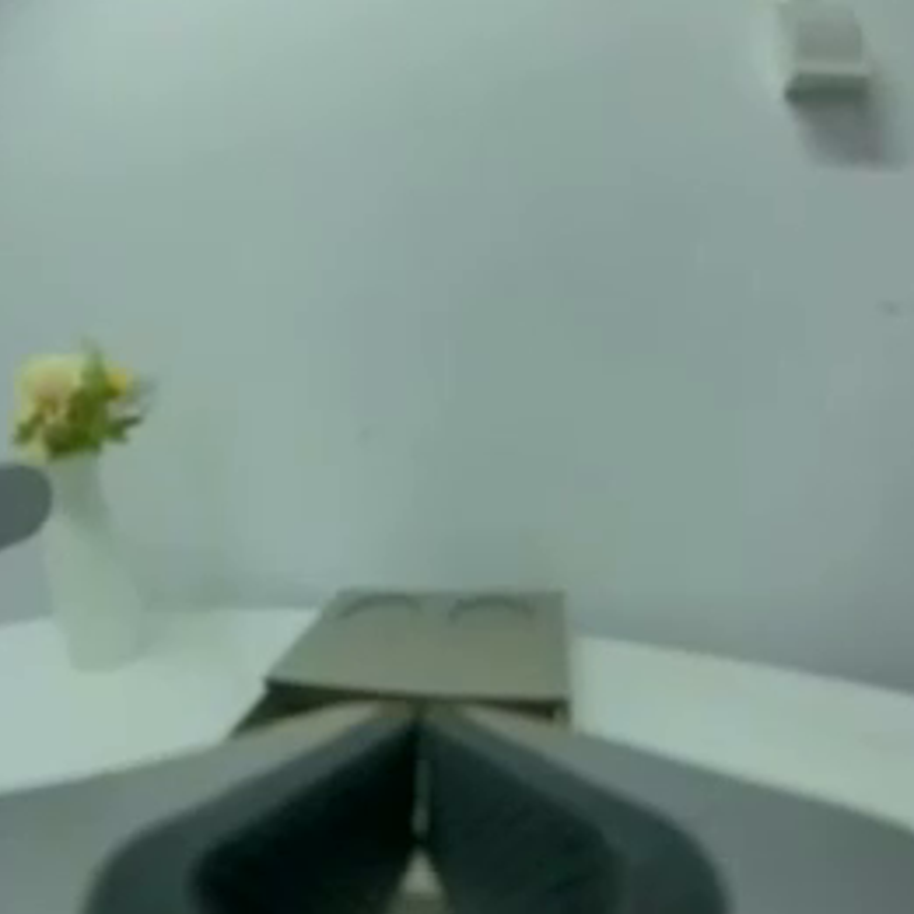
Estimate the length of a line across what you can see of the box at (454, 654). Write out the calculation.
Real size ≈ 24.1 cm
Edges: (285, 654), (565, 654)
Apparent size = 565 − 285 = 280 px
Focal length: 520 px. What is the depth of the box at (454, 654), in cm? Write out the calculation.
Distance from the camera = focal length × real size / apparent size = 520 × 24.1 / 280 = 44.8 cm
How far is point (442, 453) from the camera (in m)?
0.57
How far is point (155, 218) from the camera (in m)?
0.66
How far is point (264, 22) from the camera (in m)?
0.56
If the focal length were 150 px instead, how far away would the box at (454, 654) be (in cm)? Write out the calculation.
Distance from the camera = focal length × real size / apparent size = 150 × 24.1 / 280 = 12.9 cm
